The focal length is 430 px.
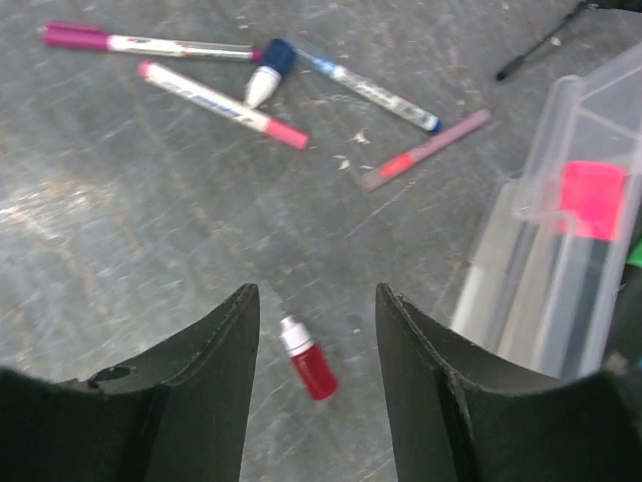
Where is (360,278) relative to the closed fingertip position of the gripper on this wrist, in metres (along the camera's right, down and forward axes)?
(0.030, 0.010, 0.170)

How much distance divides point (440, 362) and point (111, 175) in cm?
27.3

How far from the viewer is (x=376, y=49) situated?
0.34 m

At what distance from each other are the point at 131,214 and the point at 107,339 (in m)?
0.08

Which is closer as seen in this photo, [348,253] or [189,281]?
[189,281]

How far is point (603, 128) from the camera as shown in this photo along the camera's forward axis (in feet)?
0.63

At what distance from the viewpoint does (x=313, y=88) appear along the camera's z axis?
324 millimetres

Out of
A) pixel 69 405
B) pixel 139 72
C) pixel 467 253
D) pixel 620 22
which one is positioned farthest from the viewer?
pixel 620 22

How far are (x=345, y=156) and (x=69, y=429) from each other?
0.979ft

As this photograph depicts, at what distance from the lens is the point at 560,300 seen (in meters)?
0.17

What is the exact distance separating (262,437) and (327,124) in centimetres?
22.8

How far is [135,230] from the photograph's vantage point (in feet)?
0.95

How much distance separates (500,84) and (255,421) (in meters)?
0.32

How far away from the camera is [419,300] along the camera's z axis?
32.8 centimetres

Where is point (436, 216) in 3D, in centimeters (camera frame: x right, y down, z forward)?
(9.0, -1.9, 33.6)

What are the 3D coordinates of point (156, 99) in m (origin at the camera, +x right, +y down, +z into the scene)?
(-0.114, -0.098, 0.300)

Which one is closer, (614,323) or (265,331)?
(614,323)

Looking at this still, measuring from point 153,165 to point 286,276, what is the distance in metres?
0.12

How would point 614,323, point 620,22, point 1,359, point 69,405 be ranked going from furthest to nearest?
point 620,22, point 1,359, point 614,323, point 69,405

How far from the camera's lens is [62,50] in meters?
0.29

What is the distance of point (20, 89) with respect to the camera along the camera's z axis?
28.3 cm

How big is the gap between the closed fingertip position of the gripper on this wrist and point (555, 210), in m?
0.11

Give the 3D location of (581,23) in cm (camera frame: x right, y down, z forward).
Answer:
(23.0, -19.2, 38.0)

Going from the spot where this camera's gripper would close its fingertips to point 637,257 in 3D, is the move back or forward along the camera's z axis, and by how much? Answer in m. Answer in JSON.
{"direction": "forward", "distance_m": 0.029}

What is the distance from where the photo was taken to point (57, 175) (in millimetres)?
283

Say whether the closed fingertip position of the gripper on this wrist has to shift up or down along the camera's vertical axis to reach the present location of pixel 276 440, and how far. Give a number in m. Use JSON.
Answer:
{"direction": "down", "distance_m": 0.120}

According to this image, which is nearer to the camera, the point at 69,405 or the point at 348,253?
the point at 69,405
